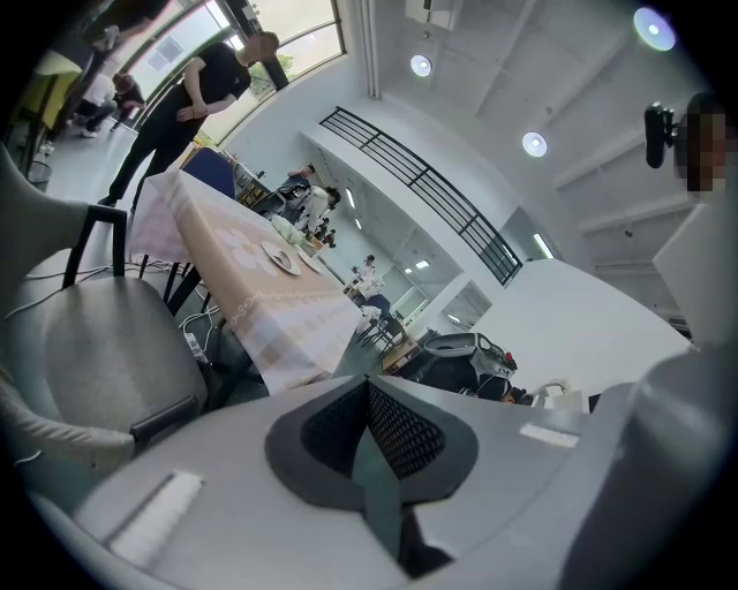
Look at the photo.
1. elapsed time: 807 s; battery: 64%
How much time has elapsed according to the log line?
The elapsed time is 807 s.
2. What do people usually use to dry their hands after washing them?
A towel
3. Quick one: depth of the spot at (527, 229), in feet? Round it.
The spot at (527, 229) lies at roughly 11 ft from the camera.
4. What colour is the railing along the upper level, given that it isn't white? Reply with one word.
Black
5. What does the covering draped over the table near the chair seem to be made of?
Fabric or thin plastic
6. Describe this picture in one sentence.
A tilted fisheye view from a gripper shows a bright indoor workspace with a cloth-covered table, an empty chair, several people and a railed balcony above.
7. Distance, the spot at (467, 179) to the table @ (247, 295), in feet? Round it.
The distance from the spot at (467, 179) to the table @ (247, 295) is 15 ft.
